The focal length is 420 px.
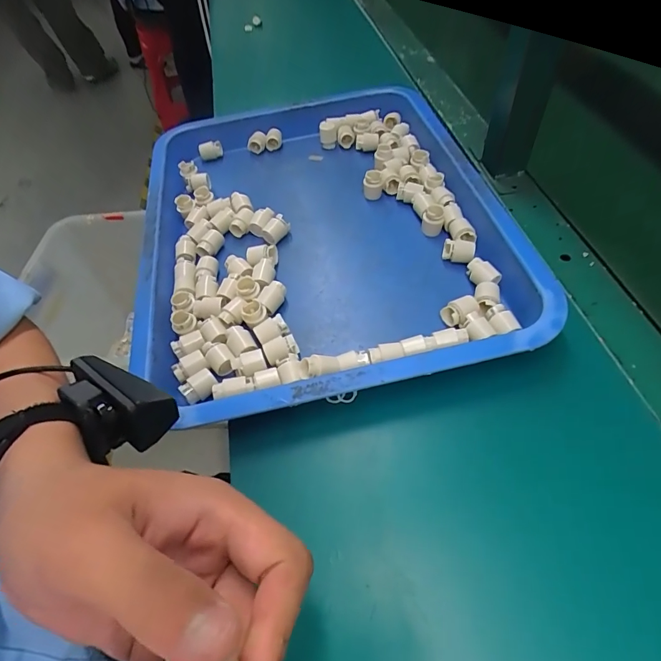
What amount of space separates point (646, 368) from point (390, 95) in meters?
0.452

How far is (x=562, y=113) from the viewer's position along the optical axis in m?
0.450

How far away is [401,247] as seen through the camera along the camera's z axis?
435mm

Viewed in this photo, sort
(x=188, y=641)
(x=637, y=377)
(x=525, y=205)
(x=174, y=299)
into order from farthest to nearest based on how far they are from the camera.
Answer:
(x=525, y=205) > (x=174, y=299) > (x=637, y=377) > (x=188, y=641)

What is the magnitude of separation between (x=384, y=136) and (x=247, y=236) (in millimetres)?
218

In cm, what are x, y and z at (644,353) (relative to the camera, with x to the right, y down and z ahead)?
(24.5, 1.8, 32.9)

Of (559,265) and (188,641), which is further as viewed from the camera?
(559,265)

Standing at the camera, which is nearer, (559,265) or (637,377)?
(637,377)

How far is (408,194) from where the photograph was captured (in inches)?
17.92

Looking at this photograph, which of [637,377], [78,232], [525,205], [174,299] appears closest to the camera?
[637,377]

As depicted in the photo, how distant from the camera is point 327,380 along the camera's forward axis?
0.988ft

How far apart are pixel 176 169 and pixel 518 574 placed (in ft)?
1.750

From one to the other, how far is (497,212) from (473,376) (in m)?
0.193

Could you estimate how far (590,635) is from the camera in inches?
9.60

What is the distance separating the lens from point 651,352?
330 mm

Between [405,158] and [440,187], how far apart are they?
6.9 cm

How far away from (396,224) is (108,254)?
1.009 meters

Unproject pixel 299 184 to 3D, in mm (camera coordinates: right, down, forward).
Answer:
(-40, -187, 540)

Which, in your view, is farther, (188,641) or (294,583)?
(294,583)

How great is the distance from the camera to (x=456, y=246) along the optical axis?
39.2cm

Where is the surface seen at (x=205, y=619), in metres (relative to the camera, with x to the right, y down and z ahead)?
(-0.035, 0.081, 0.119)

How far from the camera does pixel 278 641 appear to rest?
5.27 inches

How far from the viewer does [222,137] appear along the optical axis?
560mm
